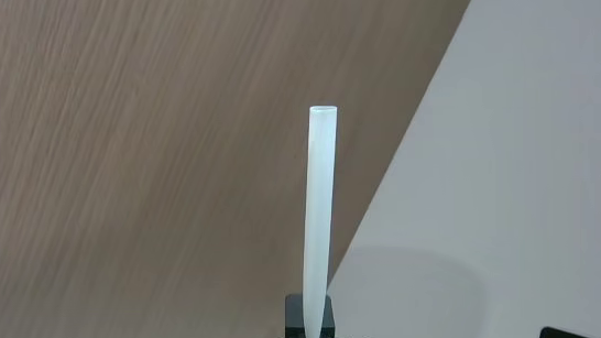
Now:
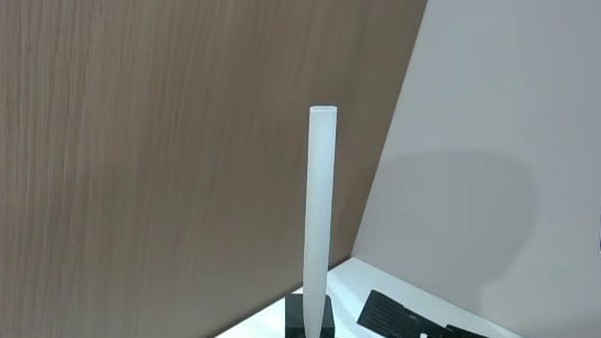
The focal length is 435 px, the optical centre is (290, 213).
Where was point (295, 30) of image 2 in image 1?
[298, 126]
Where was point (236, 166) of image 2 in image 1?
[220, 238]
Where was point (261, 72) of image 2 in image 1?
[261, 158]
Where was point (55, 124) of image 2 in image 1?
[70, 184]
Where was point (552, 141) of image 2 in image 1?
[507, 260]
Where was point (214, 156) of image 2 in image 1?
[202, 227]
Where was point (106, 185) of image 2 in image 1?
[99, 242]
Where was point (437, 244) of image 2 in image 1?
[391, 336]
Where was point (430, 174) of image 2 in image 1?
[395, 268]
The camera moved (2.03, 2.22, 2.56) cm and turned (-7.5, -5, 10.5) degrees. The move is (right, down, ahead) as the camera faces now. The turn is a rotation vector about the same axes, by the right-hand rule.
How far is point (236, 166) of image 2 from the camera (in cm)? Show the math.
Match in image 1: (220, 238)
Lens distortion: small
Without the rotation = (220, 238) rotated by (7.5, 5, -10.5) degrees = (259, 190)
Shift in y = 190 - 166 = 24 px
Pixels from centre = 190 - 213 = -23 px
Depth = (focal length * move down - pixels from centre * move ahead) / shift = (435 * 2.22 - (-23) * 2.56) / 24 = (965.7 - (-58.88)) / 24 = 1024.58 / 24 = 42.7 cm
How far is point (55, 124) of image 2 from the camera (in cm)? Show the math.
Match in image 1: (70, 184)
Lens distortion: small
Without the rotation = (70, 184) rotated by (7.5, 5, -10.5) degrees = (107, 165)
Shift in x = 107 - 55 = 52 px
Pixels from centre = 107 - 290 = -183 px
Depth = (focal length * move right - pixels from centre * move ahead) / shift = (435 * 2.03 - (-183) * 2.56) / 52 = (883.05 - (-468.48)) / 52 = 1351.53 / 52 = 26.0 cm
